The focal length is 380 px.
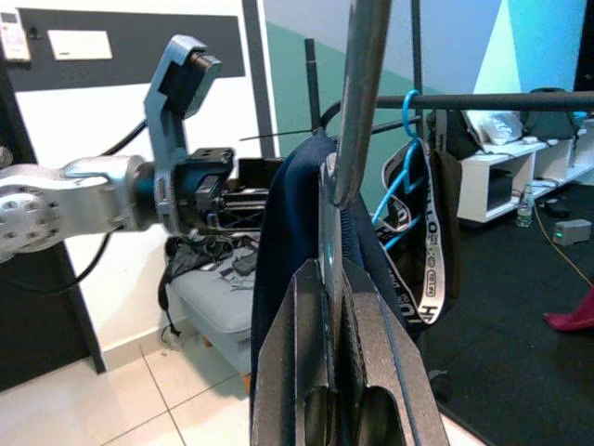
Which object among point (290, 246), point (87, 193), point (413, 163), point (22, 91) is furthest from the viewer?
point (22, 91)

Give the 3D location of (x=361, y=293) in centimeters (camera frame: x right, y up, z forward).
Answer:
(1.4, -1.6, 8.2)

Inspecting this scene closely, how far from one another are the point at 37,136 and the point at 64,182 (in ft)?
3.250

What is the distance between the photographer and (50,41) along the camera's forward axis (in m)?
1.028

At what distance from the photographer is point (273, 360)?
7.0cm

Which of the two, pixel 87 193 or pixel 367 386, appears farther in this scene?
pixel 87 193

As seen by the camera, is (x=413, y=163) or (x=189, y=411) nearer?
(x=413, y=163)

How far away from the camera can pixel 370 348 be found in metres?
0.069

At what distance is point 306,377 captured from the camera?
2.52 inches

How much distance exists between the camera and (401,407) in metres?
0.061

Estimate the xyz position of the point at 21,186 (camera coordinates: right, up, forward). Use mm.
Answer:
(-194, 24, 266)

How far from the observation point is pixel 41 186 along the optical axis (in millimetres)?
267

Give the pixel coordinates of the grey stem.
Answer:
[358,102]

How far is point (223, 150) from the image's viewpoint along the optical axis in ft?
0.960

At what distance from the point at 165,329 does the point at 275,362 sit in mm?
1426

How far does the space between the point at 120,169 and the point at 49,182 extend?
0.049 meters

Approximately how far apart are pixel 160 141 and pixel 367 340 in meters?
0.236

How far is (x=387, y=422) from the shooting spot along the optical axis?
6.3 cm
